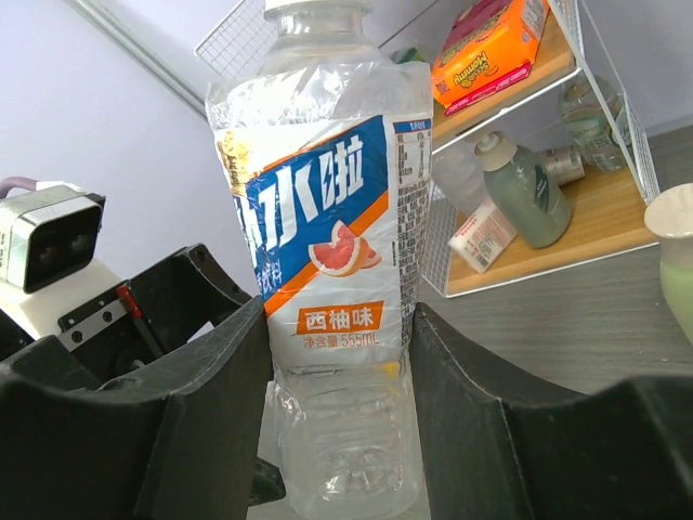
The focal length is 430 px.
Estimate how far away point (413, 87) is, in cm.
10.6
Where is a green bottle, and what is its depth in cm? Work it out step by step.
Location: (531, 199)
Edges: (495, 205), (546, 171)
Apparent span = √((546 − 495)² + (205 − 171)²) = 61 px
Real span ≈ 7.3 cm
Depth = focal length × real span ÷ apparent span = 430 × 7.3 ÷ 61 = 51.5 cm
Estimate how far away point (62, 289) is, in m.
0.21
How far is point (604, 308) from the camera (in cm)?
47.7
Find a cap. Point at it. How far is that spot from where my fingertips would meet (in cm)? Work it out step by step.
Where the fingertips would meet: at (340, 310), depth ≈ 14.9 cm
Cap: at (496, 151), depth ≈ 50.0 cm
Forward = object depth − fingertip depth = 50.0 − 14.9 = 35.1 cm
Right of the fingertips ≈ 17.8 cm
Down from the fingertips ≈ -14.6 cm
Total distance = √(forward² + right² + down²) = √(35.1² + 17.8² + (-14.6)²) = 42.0 cm
